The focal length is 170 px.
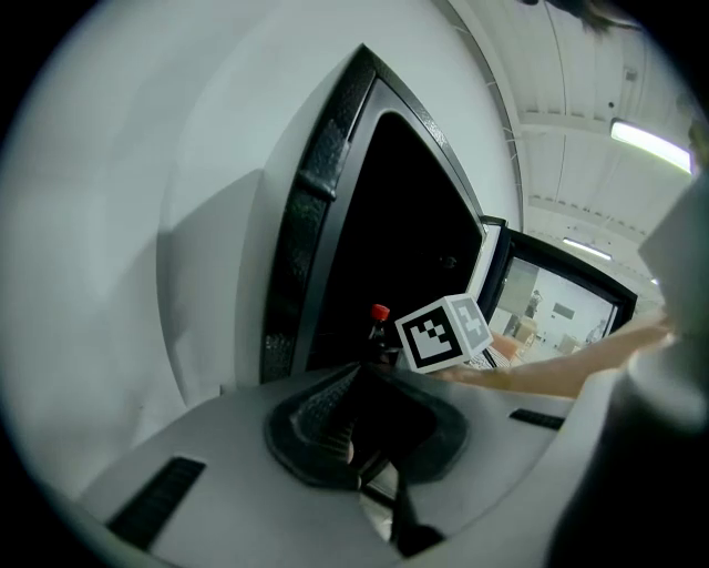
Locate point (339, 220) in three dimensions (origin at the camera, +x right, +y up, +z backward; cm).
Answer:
(-1.1, 3.5, -9.3)

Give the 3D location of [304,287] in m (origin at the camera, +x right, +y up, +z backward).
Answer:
(-0.031, -0.004, -0.094)

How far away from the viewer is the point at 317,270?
0.095 metres

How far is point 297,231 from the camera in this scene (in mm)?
83

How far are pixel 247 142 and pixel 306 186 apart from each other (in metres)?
0.384

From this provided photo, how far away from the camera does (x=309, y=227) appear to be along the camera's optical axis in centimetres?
8.5

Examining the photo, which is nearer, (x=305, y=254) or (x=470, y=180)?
(x=305, y=254)

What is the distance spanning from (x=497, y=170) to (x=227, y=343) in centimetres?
225.1

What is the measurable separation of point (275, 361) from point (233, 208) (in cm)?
36.8

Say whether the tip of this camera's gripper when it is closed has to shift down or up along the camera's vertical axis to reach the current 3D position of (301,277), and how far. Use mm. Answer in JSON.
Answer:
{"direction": "up", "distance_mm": 55}

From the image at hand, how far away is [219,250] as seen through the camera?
31.6 cm

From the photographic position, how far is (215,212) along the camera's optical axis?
28.5cm

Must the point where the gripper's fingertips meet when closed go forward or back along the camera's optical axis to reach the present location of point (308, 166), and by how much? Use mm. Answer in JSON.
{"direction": "back", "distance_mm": 27}

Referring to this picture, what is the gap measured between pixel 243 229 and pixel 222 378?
46.1 centimetres

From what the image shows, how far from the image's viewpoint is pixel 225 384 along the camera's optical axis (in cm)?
40.7

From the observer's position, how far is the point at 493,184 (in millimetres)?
1148

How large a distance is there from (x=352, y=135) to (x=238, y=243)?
378mm

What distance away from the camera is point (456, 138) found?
657 millimetres

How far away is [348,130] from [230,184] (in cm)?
36.4

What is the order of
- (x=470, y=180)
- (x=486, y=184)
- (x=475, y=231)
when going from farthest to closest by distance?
(x=486, y=184), (x=470, y=180), (x=475, y=231)

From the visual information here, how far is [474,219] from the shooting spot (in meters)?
0.229

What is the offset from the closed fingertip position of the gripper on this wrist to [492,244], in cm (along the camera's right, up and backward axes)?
(25.5, 12.5, -16.4)

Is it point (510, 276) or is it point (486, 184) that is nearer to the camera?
point (510, 276)

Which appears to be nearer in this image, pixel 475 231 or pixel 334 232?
pixel 334 232

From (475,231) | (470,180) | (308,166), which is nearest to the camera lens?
(308,166)

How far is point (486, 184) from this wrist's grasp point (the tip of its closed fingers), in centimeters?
163.2

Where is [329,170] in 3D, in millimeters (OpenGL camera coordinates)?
(-15, 59, -79)
